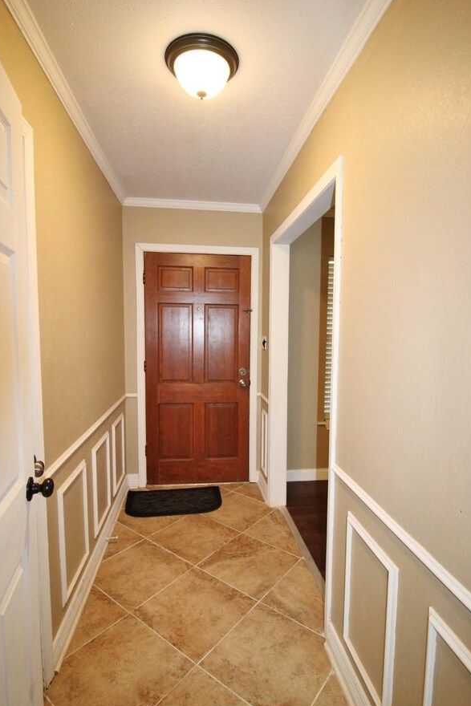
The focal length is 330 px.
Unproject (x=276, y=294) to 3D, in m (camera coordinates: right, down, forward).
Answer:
(0.32, -0.46, 2.64)

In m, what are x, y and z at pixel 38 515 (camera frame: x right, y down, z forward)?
(-0.77, 0.64, 1.30)

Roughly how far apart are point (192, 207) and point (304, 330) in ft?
4.88

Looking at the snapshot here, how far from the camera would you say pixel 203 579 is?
6.28 feet

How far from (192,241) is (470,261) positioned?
2530 mm

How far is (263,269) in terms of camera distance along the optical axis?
3.00 meters

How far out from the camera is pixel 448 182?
0.80m

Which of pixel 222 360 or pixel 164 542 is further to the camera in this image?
pixel 222 360

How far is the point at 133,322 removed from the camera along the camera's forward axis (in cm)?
295

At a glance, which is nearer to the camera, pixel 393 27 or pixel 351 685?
pixel 393 27

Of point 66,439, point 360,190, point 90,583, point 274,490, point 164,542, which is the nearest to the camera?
point 360,190

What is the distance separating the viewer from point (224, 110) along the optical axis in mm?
1675

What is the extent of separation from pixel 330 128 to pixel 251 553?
95.4 inches

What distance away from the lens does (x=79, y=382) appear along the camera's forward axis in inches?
69.0

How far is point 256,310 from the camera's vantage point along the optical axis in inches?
121

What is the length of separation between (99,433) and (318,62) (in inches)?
88.1

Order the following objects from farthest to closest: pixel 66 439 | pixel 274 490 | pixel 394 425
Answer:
pixel 274 490 > pixel 66 439 > pixel 394 425

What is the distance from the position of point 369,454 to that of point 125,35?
1.79 meters

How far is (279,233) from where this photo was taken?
2361 millimetres

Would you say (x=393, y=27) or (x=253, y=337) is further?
(x=253, y=337)

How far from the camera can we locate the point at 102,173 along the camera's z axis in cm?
225

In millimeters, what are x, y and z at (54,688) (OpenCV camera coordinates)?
(-727, 1345, 1319)

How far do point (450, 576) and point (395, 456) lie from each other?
0.32m
